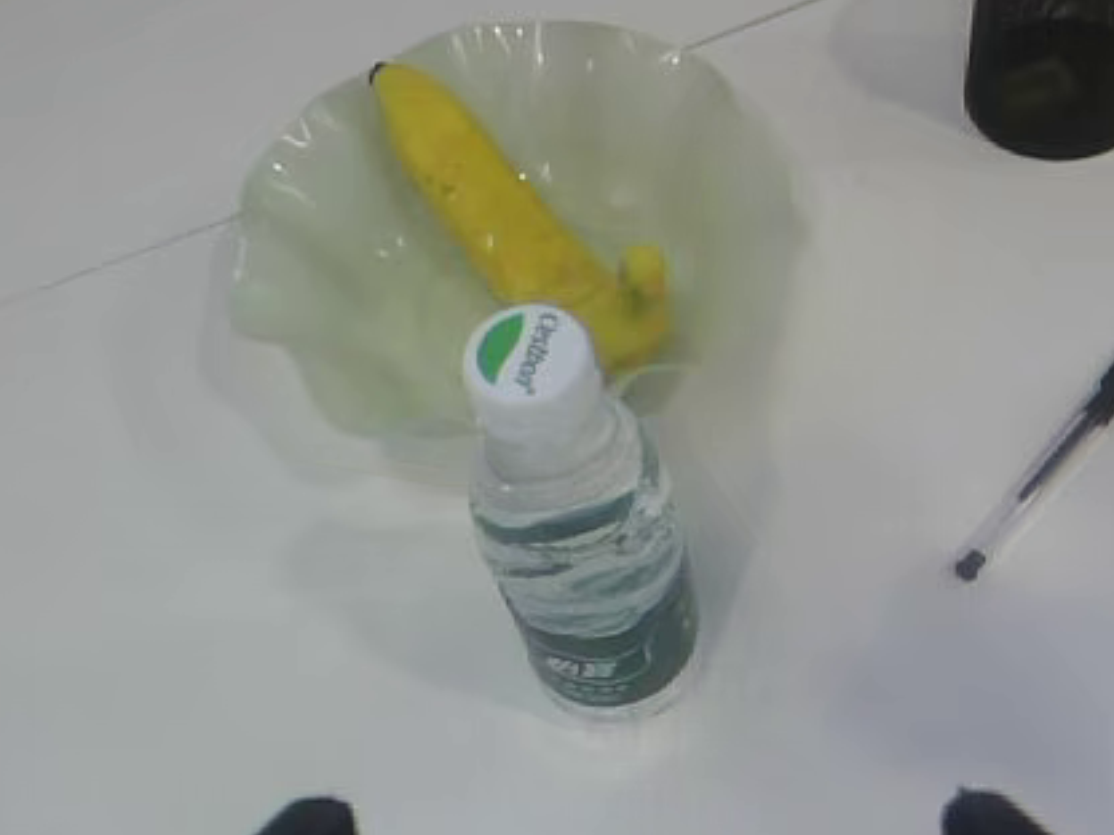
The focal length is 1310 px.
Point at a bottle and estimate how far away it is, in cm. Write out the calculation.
Location: (582, 549)
Opposite edges: (474, 531), (672, 484)
Apparent span = √((672 - 474)² + (531 - 484)²) = 204 px
Actual span ≈ 5.7 cm
Depth = focal length · actual span / apparent span = 1310 · 5.7 / 204 = 36.6 cm
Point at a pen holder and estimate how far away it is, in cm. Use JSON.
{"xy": [1069, 57], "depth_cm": 51.7}
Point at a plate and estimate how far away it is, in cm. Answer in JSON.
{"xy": [298, 268], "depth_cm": 53.3}
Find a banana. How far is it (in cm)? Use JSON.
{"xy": [478, 186], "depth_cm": 53.1}
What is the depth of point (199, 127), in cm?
64.0
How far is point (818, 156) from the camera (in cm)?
58.0
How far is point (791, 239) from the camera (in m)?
0.558
